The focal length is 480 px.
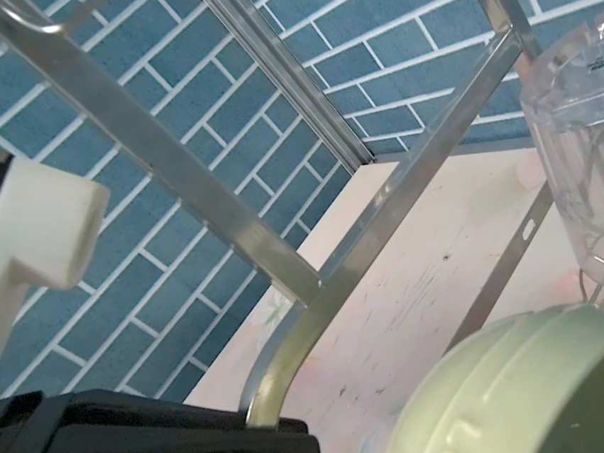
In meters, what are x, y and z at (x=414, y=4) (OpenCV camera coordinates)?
(0.107, -0.192, 0.445)

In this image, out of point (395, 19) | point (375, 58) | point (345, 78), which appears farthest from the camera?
point (345, 78)

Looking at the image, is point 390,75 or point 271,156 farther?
point 271,156

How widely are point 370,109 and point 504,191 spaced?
276 millimetres

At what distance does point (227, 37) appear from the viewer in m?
0.657

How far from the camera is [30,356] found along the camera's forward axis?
0.579 m

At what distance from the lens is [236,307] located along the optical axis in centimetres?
67.0

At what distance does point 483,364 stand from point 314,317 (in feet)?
0.269

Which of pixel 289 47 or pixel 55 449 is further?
pixel 289 47

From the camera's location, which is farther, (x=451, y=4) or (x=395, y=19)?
(x=395, y=19)

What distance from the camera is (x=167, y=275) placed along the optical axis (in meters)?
0.633

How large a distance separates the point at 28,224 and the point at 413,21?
406mm

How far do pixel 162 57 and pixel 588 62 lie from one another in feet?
1.760

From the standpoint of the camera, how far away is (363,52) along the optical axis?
0.553 meters

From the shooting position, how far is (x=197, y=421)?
16.6 centimetres

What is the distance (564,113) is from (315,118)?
54.1 cm

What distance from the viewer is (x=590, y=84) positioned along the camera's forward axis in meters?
0.165

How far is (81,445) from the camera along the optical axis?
0.139 metres

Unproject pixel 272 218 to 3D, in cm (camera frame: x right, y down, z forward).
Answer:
(-3.1, -0.8, 68.7)

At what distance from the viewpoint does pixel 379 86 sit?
576mm

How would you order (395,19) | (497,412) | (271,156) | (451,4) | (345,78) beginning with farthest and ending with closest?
(271,156)
(345,78)
(395,19)
(451,4)
(497,412)

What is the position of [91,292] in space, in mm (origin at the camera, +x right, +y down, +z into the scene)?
(-220, 71, 601)

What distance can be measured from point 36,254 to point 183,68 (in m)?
0.522
